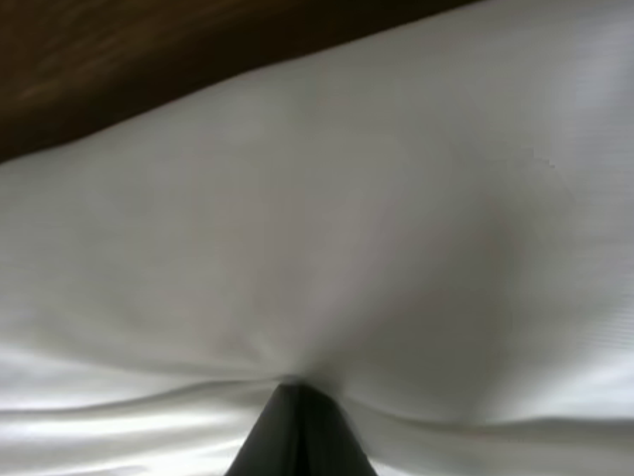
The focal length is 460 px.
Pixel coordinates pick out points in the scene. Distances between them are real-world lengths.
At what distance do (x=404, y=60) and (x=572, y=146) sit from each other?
0.029 m

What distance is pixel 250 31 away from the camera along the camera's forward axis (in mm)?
68

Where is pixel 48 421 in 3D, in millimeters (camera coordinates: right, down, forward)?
(-75, 51, 123)

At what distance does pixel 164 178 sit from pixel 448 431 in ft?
0.262

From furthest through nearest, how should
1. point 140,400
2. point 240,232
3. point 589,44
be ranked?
1. point 140,400
2. point 240,232
3. point 589,44

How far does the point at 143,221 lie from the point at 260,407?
5.0 centimetres

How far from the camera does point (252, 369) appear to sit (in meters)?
0.102

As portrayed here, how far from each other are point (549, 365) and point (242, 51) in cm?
7.8

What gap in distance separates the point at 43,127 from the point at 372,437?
3.70 inches

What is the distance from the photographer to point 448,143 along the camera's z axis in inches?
2.88

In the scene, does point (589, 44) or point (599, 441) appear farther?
point (599, 441)

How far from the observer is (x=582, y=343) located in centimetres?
8.4

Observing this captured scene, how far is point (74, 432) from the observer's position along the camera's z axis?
123 mm

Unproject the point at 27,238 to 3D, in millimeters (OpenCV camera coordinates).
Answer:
(-62, 0, 96)

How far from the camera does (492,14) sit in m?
0.063

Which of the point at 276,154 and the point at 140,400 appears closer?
the point at 276,154

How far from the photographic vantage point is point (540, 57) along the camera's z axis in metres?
0.065

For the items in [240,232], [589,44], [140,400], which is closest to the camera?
[589,44]

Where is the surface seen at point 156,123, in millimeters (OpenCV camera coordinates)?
(-28, -20, 78)

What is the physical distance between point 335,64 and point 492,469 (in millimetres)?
91

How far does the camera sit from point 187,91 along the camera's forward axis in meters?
0.074

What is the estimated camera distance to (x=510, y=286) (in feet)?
0.268

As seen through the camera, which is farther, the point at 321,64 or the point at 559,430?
the point at 559,430
